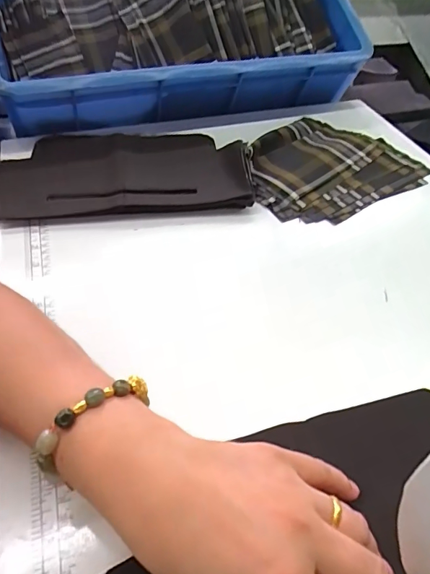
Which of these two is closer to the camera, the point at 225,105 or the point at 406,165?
the point at 406,165

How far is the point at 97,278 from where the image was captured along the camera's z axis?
1.591ft

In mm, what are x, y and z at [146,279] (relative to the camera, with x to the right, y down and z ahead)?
(-76, -9, 490)

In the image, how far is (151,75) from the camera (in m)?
0.531

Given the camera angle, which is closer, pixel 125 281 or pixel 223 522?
pixel 223 522

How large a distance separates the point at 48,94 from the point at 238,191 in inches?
10.33

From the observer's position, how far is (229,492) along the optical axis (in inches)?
8.54

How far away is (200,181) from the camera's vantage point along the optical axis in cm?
48.5

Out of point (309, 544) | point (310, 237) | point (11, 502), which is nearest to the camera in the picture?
point (309, 544)

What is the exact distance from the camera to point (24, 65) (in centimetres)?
56.6

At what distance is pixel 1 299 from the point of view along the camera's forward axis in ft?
0.956

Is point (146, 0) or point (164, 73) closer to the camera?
point (164, 73)

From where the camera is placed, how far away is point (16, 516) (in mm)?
269

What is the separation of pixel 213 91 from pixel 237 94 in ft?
0.117

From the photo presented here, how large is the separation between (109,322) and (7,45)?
1.255 ft

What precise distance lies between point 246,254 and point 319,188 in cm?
11.7

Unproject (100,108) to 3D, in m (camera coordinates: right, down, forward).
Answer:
(-0.149, -0.232, 0.557)

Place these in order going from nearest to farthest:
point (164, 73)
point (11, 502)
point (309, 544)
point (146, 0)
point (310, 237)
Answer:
point (309, 544) → point (11, 502) → point (310, 237) → point (164, 73) → point (146, 0)

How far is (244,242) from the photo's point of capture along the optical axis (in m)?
0.474

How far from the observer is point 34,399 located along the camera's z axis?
9.81 inches

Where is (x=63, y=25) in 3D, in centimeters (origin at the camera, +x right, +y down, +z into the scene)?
(-20.0, -34.5, 56.0)

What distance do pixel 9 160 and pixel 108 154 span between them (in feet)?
0.376

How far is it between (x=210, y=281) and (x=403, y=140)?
0.341 metres
